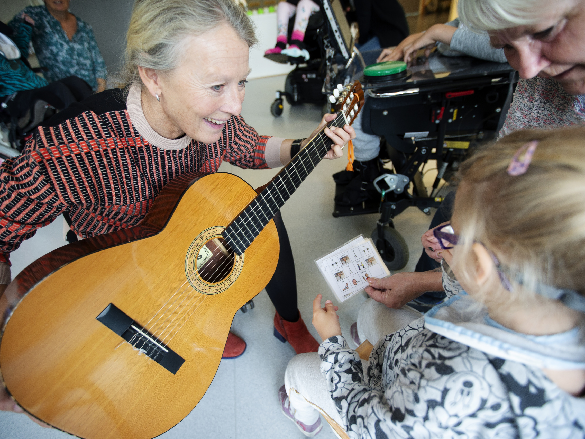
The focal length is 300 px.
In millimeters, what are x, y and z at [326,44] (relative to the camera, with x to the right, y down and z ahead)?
(269, -1398, 2416)

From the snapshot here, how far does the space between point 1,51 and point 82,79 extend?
0.47 meters

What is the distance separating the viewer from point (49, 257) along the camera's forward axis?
0.71m

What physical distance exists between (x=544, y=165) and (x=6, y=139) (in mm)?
3847

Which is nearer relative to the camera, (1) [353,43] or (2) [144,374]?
(2) [144,374]

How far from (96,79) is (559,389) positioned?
335cm

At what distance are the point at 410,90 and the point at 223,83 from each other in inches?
33.0

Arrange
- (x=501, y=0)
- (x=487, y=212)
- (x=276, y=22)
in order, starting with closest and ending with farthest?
(x=487, y=212), (x=501, y=0), (x=276, y=22)

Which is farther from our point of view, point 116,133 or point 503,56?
point 503,56

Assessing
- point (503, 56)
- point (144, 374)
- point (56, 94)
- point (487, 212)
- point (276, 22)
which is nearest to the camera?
point (487, 212)

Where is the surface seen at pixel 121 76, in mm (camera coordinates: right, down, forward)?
(-554, -464, 951)

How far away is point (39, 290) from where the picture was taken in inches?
26.0

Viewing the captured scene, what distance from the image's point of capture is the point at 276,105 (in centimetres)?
358

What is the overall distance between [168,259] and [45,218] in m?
0.38

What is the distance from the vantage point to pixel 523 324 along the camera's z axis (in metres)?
0.50

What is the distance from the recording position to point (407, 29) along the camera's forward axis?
2.82 metres

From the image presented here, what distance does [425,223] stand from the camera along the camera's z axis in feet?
6.66

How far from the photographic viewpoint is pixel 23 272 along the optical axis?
27.1 inches

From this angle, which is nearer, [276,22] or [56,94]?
[56,94]

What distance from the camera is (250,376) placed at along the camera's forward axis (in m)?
1.33

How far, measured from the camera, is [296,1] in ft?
10.2

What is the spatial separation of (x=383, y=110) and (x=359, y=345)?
1.06 m

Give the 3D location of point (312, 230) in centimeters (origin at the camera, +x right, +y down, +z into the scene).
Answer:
(13, 7, 204)
